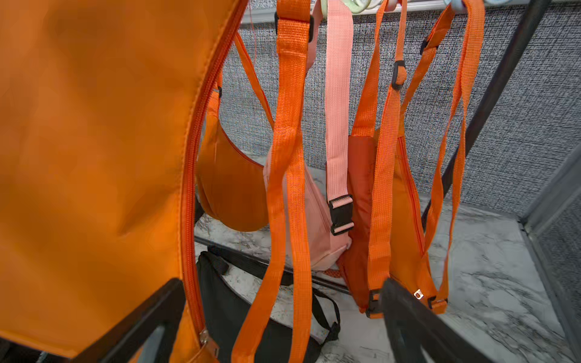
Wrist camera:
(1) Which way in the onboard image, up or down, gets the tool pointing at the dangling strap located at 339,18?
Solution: up
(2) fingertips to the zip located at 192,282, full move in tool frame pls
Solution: left 59 mm, down 27 mm, forward 25 mm
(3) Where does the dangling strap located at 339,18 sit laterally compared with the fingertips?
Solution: right 66 mm
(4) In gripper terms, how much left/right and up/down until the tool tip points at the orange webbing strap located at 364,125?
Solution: right 129 mm, up 10 mm
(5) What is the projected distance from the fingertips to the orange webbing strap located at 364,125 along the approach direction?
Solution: 269 mm
